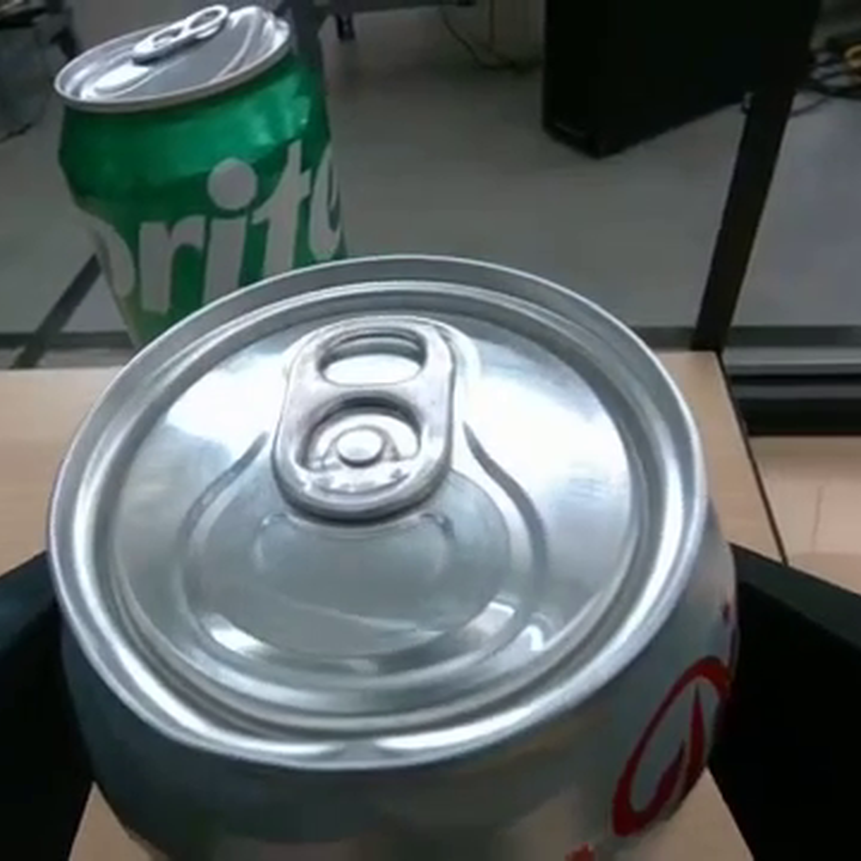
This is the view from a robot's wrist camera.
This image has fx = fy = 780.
Does the silver can at (376, 539) fall short of being as far from the camera as the green Sprite can at (209, 168)?
=> yes
If this photo were rotated 180 degrees, would the green Sprite can at (209, 168) end up to the left or right of the silver can at (376, 539)?
=> right
Would it be accurate to say the green Sprite can at (209, 168) is farther from the camera than the silver can at (376, 539)?
=> yes
